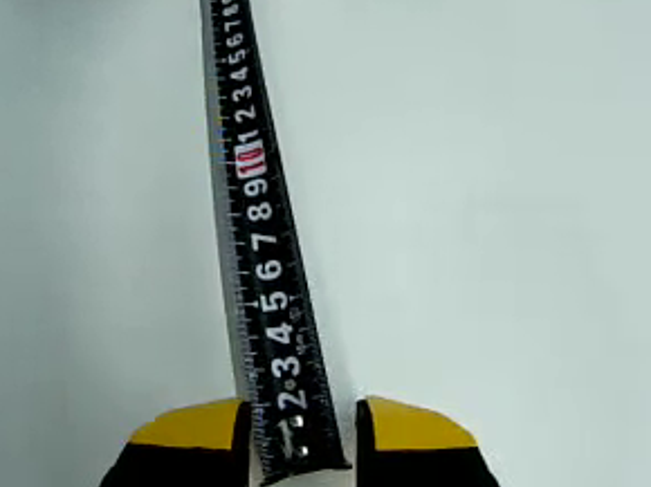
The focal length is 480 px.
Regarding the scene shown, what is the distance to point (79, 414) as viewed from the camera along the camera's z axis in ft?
0.450

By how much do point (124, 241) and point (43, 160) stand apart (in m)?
0.054

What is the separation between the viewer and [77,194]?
16.3 cm

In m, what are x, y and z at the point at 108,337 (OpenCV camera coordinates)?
(-0.072, 0.034, 0.146)

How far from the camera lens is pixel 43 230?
6.20 inches

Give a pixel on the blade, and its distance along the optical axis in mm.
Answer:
(257,247), 152 mm

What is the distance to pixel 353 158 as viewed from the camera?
6.80 inches

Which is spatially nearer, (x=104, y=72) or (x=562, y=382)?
(x=562, y=382)

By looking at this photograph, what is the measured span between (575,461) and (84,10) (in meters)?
0.293

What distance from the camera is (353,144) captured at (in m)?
0.175

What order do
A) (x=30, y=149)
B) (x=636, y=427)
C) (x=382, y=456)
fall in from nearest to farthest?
1. (x=382, y=456)
2. (x=636, y=427)
3. (x=30, y=149)

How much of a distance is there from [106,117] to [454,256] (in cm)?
14.6

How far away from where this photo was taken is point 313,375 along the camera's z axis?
0.447 feet

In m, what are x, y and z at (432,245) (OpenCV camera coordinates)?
(0.037, 0.001, 0.163)

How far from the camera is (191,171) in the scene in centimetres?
16.8

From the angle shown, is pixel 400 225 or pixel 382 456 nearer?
pixel 382 456

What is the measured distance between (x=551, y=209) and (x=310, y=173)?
0.094 meters

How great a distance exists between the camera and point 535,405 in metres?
0.145
